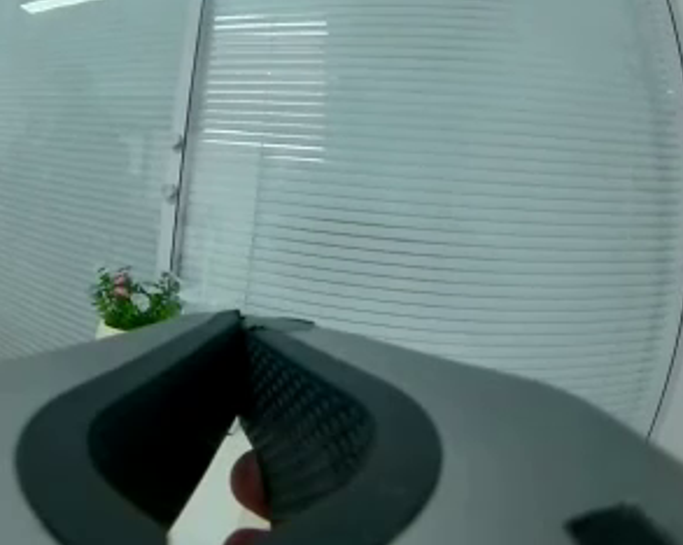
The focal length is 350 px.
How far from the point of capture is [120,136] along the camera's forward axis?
0.620 metres

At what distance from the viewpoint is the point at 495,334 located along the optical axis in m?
0.693

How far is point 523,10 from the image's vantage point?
0.564m

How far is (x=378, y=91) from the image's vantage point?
23.76 inches

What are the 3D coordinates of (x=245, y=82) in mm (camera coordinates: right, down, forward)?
(-177, -366, 599)

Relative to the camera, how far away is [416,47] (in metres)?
0.585

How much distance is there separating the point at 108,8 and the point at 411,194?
830mm

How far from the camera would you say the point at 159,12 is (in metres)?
0.552

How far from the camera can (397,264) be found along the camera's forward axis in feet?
2.200

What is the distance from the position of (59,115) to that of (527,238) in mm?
1067

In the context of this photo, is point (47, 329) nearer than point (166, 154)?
No

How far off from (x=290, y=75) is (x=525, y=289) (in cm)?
60.0

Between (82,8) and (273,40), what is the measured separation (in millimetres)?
555

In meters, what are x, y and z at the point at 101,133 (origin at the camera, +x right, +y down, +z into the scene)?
(-0.533, -0.283, 0.619)

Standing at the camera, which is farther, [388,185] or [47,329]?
[47,329]

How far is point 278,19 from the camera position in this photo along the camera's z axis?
1.867 feet

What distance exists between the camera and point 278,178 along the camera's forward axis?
0.642m

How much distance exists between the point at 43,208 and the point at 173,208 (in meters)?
0.400

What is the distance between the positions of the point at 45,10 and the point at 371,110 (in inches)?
37.16

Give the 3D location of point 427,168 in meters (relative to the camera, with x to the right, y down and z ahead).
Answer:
(0.161, -0.178, 0.634)

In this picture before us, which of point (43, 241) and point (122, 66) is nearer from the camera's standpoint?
point (122, 66)
